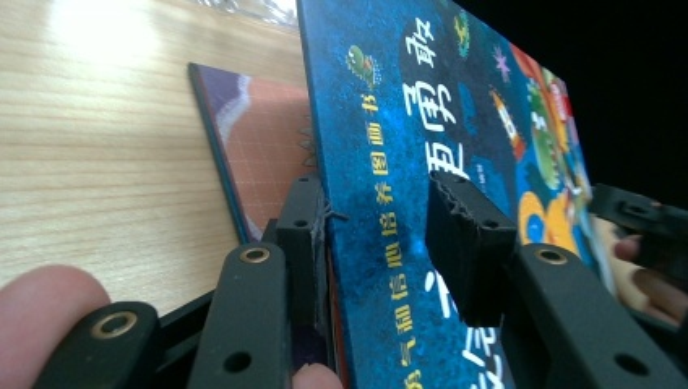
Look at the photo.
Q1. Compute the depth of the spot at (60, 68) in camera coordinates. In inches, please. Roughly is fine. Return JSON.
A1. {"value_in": 5}

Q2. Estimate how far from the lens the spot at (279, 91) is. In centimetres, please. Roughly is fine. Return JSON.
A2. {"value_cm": 20}

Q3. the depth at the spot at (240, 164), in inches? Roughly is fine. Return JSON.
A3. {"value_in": 6}

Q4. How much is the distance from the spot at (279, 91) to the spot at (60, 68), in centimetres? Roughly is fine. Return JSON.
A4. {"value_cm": 10}

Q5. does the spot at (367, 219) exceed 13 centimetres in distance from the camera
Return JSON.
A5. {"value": false}

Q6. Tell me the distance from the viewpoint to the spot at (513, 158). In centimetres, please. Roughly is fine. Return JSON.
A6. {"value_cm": 20}

